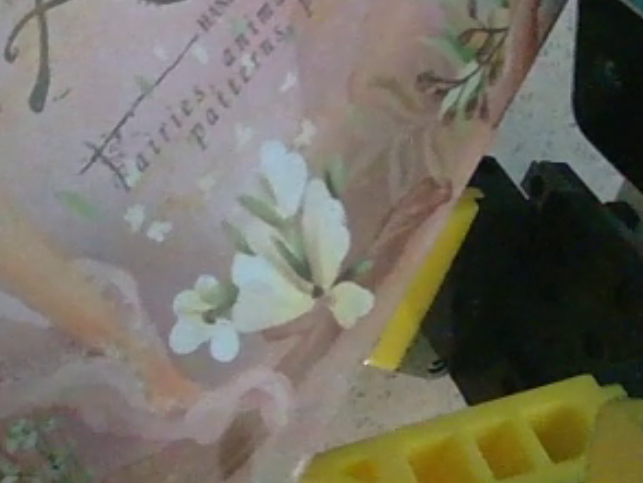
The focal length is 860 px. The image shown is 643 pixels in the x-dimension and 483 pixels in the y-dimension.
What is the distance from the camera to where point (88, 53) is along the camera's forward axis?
11.3 centimetres

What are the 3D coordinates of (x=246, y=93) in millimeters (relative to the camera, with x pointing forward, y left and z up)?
(130, 12, 23)

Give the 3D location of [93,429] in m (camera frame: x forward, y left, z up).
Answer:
(0.117, 0.031, -0.025)

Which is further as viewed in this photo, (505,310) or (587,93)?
(505,310)

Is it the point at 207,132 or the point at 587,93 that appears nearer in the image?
the point at 207,132

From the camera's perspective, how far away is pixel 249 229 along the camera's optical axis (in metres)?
0.131

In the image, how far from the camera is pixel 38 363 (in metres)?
0.111

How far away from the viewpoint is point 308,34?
0.137m

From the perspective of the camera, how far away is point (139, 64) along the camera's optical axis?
0.118 metres

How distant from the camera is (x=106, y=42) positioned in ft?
0.375

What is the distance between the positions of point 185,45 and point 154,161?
1.8 cm

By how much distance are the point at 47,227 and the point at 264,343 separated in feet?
0.130

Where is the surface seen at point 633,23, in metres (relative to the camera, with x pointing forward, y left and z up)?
(0.159, -0.058, 0.041)

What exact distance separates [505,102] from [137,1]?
0.262 ft

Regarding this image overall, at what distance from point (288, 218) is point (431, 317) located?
97 millimetres

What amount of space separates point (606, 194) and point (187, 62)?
25.3cm

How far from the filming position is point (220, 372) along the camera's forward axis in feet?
0.422

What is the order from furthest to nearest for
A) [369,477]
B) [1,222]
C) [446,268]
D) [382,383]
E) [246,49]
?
1. [382,383]
2. [446,268]
3. [369,477]
4. [246,49]
5. [1,222]

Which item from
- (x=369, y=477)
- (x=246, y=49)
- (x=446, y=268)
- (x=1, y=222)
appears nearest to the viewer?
(x=1, y=222)

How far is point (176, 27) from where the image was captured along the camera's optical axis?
4.78 inches

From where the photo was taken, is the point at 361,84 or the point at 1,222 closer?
the point at 1,222

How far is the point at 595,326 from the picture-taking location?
19.7 centimetres
